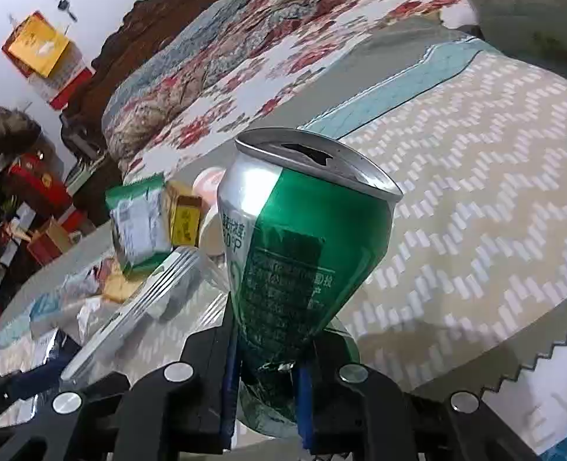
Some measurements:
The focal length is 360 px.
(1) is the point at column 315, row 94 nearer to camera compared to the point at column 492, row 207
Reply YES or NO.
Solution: NO
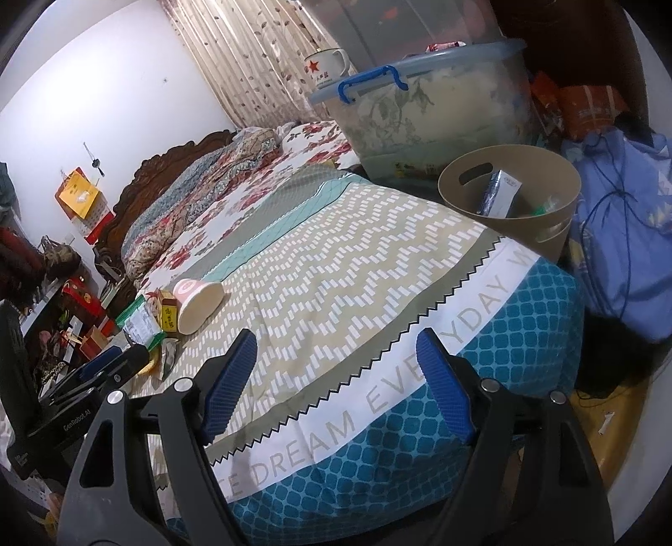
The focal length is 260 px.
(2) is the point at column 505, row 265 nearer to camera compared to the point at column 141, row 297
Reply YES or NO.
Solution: YES
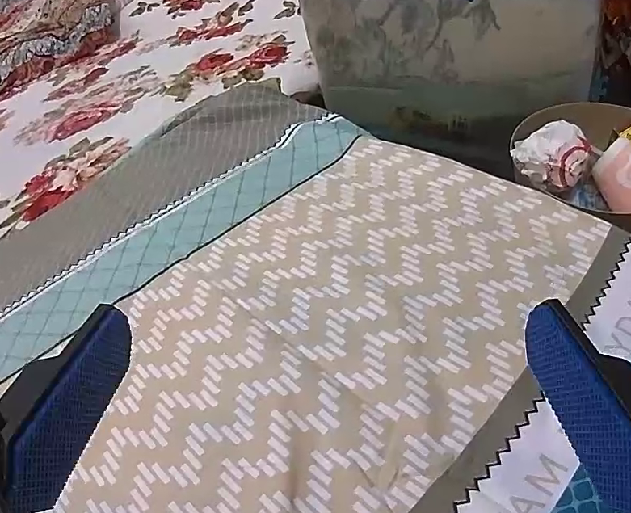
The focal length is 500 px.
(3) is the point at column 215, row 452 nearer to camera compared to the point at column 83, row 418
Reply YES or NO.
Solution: NO
